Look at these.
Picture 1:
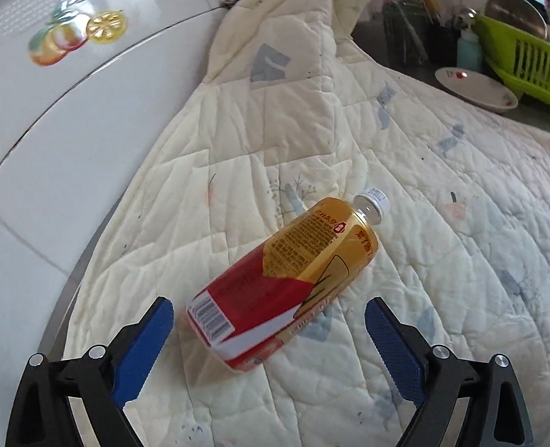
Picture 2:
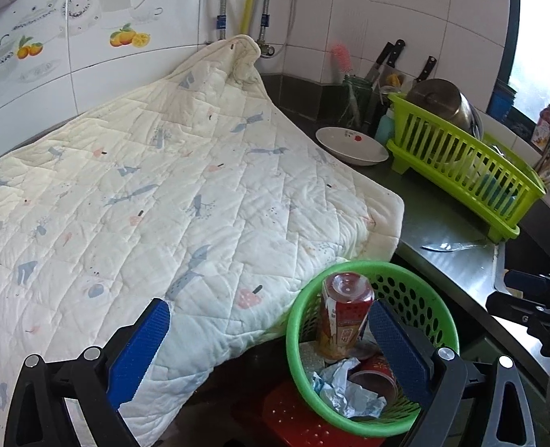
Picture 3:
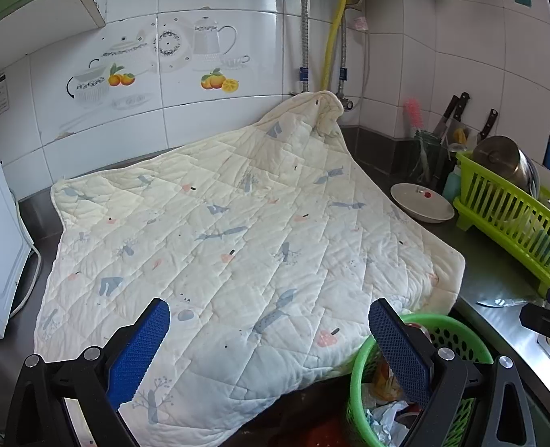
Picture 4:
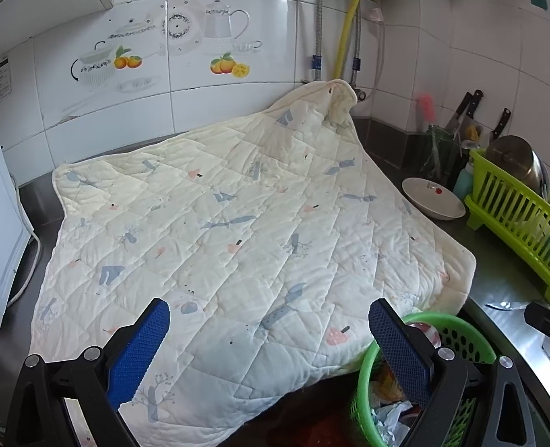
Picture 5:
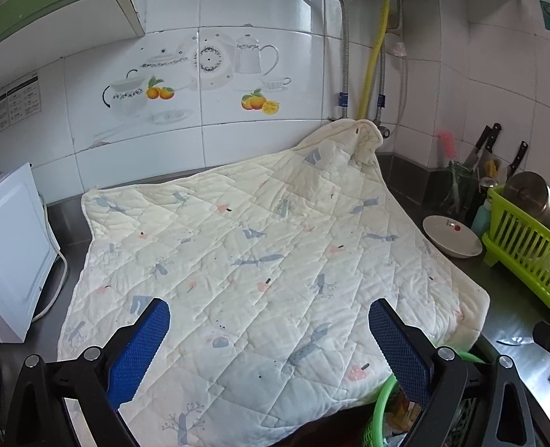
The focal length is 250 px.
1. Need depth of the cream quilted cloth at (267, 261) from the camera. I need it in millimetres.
470
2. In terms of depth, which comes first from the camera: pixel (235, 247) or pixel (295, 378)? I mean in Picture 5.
pixel (295, 378)
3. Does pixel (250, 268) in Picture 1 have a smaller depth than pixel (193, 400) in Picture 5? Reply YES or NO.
YES
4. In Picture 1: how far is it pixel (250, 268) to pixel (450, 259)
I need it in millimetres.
177
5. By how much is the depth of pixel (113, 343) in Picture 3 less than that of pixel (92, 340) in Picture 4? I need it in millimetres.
166
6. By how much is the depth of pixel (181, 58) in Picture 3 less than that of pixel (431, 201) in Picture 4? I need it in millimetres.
96
